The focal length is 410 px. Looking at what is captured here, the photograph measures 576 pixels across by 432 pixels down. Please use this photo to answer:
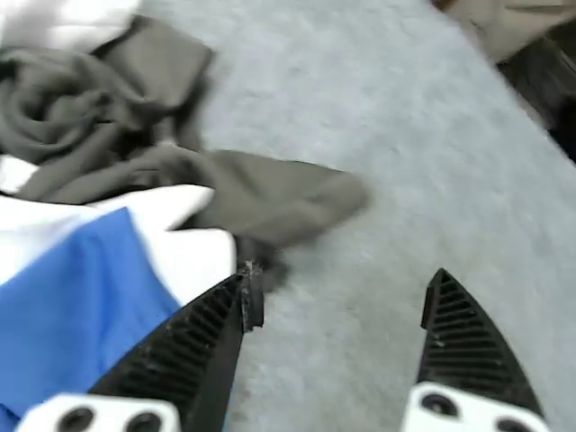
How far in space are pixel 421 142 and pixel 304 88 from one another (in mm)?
89

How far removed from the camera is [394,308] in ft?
0.87

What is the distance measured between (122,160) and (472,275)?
23.6 cm

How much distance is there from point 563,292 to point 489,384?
25.8 centimetres

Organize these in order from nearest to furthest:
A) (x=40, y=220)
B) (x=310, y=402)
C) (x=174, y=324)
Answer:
(x=174, y=324)
(x=40, y=220)
(x=310, y=402)

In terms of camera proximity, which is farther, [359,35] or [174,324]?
[359,35]

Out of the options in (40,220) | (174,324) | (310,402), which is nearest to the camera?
(174,324)

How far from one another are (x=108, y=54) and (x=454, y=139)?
23.4 centimetres

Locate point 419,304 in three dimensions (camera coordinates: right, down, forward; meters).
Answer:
(0.093, 0.061, 0.268)

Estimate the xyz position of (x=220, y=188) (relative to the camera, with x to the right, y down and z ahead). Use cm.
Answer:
(-3.3, -1.3, 23.5)

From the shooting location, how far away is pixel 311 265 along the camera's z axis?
0.26m

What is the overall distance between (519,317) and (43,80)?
32.4 cm

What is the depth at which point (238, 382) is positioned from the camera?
0.24m

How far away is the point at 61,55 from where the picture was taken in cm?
22.7

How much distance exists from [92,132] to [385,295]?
0.662 feet

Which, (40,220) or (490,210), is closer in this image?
(40,220)

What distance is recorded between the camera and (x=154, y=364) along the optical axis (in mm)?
88

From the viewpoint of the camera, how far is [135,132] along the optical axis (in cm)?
24.1

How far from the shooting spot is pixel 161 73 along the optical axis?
24.2cm

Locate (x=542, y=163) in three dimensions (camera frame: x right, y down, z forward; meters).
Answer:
(0.189, -0.034, 0.293)

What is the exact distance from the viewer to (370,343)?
10.24 inches

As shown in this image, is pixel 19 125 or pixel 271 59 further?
pixel 271 59

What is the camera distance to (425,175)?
11.04 inches
